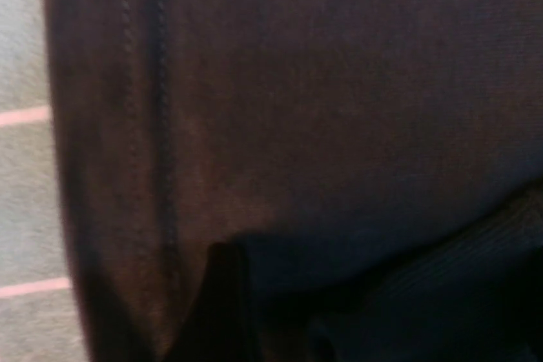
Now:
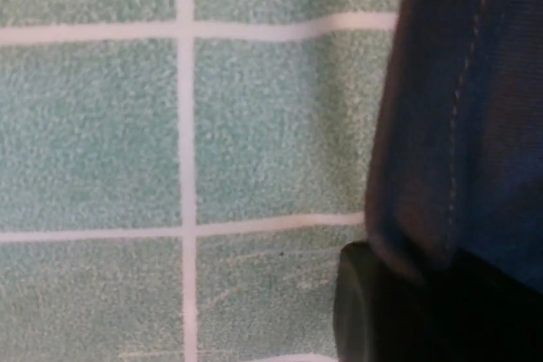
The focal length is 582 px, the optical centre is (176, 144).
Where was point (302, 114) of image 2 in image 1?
[37, 188]
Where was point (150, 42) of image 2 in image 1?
out of view
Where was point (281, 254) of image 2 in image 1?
[63, 314]
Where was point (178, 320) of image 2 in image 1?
out of view
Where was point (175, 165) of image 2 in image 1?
out of view
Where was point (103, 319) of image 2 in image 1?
out of view
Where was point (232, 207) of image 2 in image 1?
[6, 274]
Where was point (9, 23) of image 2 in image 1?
out of view
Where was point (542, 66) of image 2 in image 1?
[216, 130]
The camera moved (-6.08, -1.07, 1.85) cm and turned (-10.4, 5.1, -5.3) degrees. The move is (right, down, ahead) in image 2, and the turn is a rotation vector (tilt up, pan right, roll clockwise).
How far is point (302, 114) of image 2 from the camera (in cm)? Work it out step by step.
Match in image 1: (37, 188)
Lens distortion: small
Corrected for the turn = (37, 188) rotated by (10.4, -5.1, 5.3) degrees = (-19, 66)
Parallax in x = -19 - 302 = -321 px
Pixels from centre = -19 - 176 = -195 px
Depth = (focal length * move right - pixels from centre * move ahead) / parallax = (582 * (-6.08) - (-195) * 1.85) / (-321) = (-3538.56 - (-360.75)) / (-321) = -3177.81 / (-321) = 9.9 cm
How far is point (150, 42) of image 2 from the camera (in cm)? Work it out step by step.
Match in image 1: out of view, so can't triangulate
Estimated depth ~ 9.2 cm
